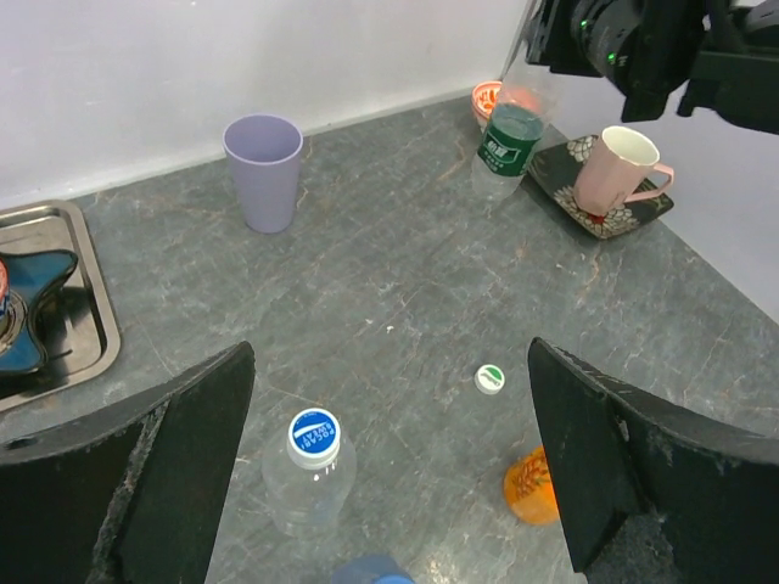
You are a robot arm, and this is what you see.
does the gripper need to shift left to line up with the orange bottle
Answer:
no
